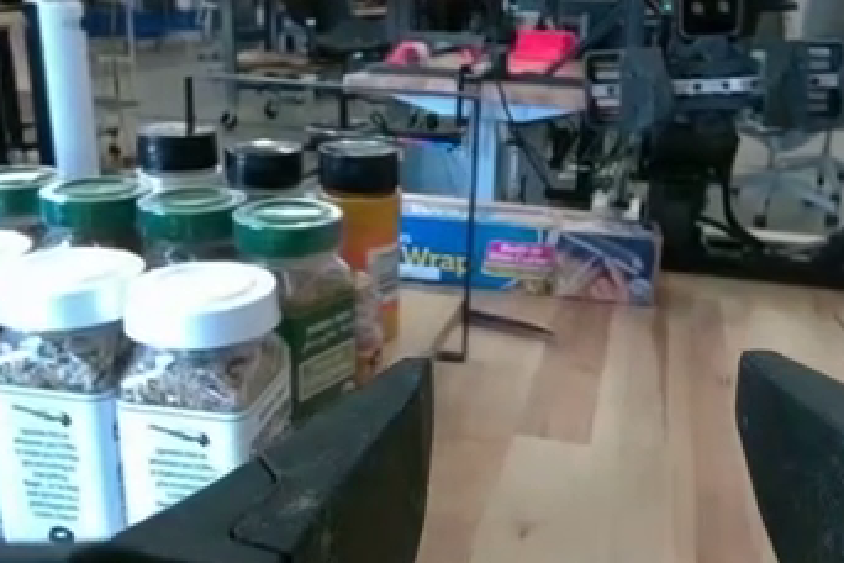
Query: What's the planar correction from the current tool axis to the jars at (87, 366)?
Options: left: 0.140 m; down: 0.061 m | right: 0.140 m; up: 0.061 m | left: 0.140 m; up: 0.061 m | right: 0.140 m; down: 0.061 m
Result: left: 0.140 m; down: 0.061 m
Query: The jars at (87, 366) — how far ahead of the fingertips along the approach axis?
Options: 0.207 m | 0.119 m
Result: 0.119 m
